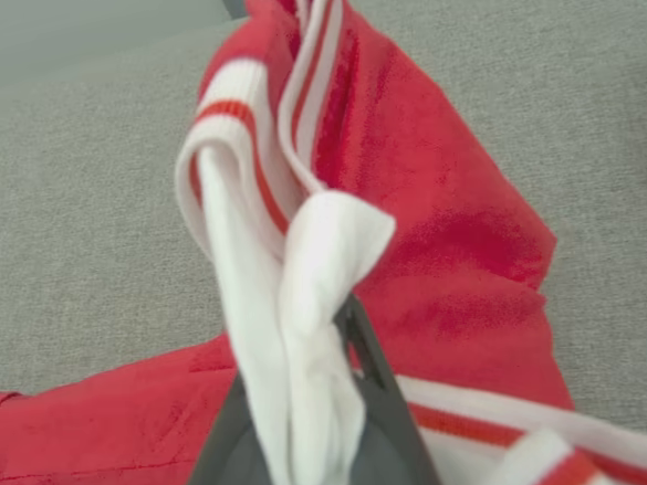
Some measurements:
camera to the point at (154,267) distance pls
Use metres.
~0.277 metres
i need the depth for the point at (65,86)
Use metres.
~0.390 metres
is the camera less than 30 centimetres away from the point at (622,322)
yep
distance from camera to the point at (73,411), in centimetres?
~20.4 centimetres
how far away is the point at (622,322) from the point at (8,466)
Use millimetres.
~243 millimetres
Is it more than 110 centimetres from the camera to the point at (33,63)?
nope
